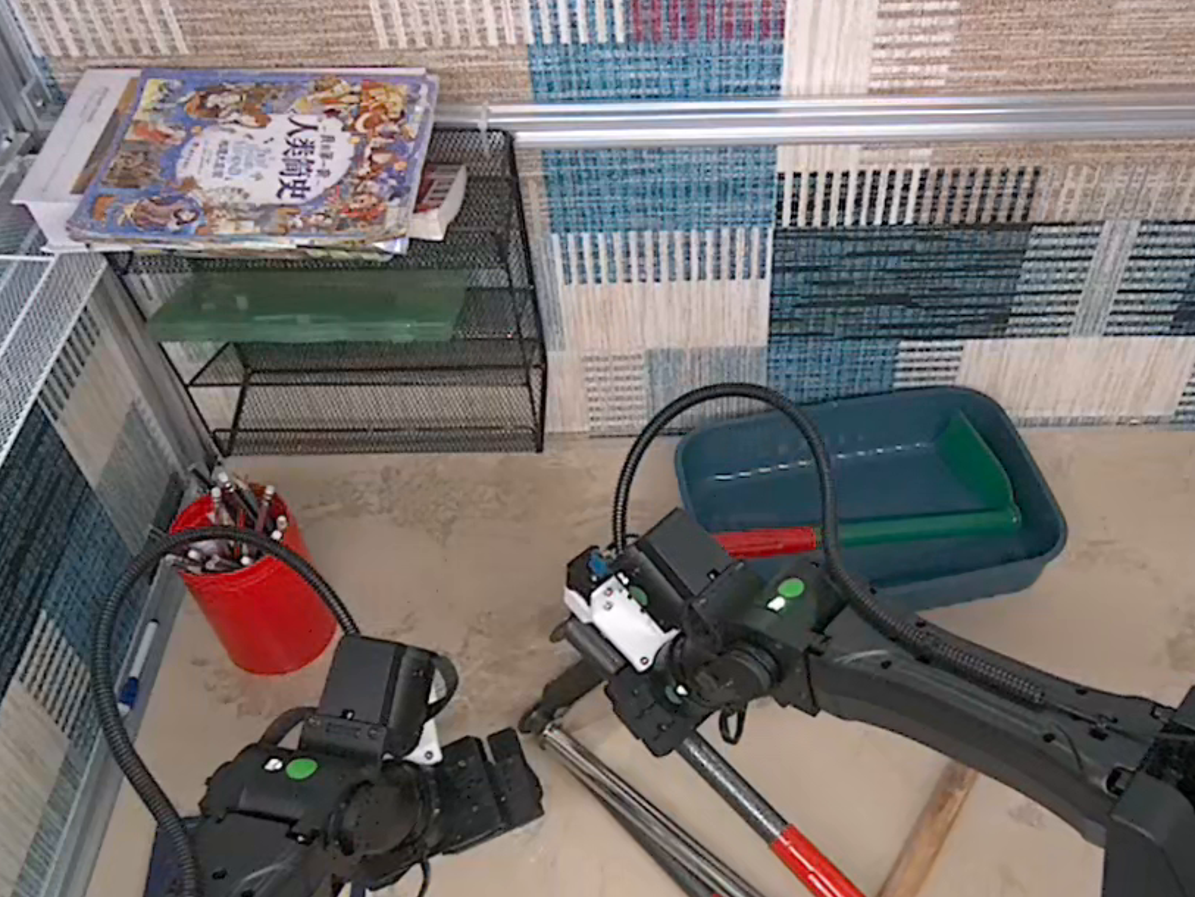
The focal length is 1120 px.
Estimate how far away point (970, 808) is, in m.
0.956
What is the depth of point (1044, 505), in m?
1.085
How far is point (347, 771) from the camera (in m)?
0.586
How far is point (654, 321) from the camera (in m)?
1.157
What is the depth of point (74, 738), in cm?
102.7
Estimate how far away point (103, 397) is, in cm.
109.3
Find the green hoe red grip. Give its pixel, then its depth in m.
(985, 508), 1.145 m
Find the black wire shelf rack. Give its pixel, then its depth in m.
(441, 338), 0.957 m
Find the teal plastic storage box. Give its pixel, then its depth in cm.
(765, 466), 121.2 cm
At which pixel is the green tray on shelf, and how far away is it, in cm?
(222, 305), 100.5 cm
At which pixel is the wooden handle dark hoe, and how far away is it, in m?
(928, 840), 0.922 m
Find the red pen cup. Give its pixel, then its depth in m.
(238, 590), 0.938 m
